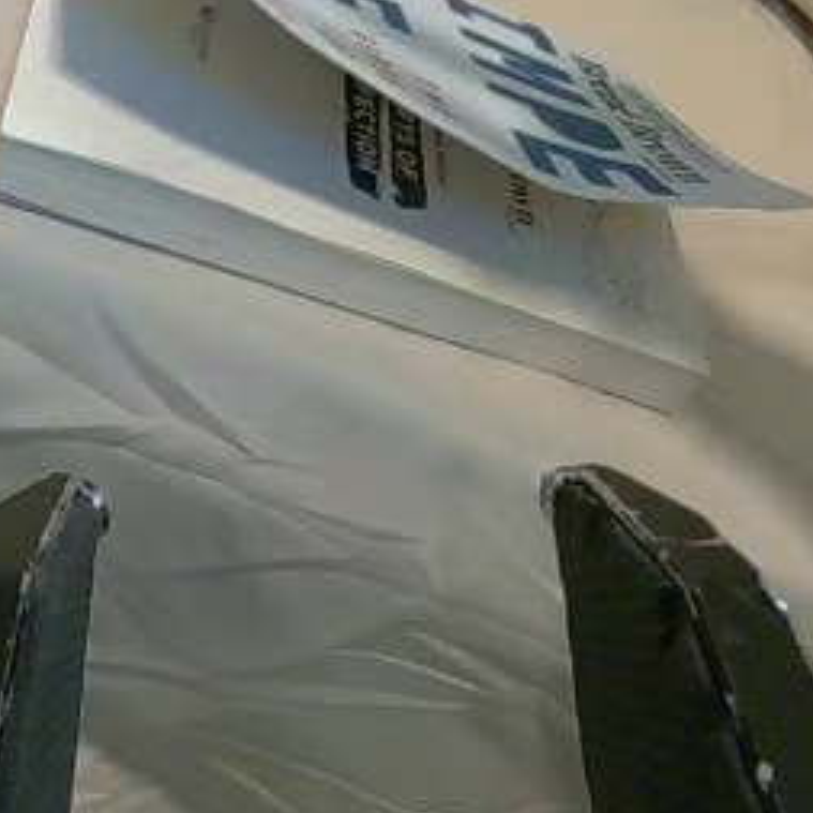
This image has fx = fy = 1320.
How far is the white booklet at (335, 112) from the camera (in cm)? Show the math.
Actual size ≈ 17.9 cm
Edges: (31, 14), (667, 219)
Apparent size = √((667 - 31)² + (219 - 14)²) = 668 px
Distance from the camera = focal length × actual size / apparent size = 1320 × 17.9 / 668 = 35.4 cm
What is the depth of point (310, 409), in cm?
30.0
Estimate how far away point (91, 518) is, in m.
0.119
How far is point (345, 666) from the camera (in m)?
0.339
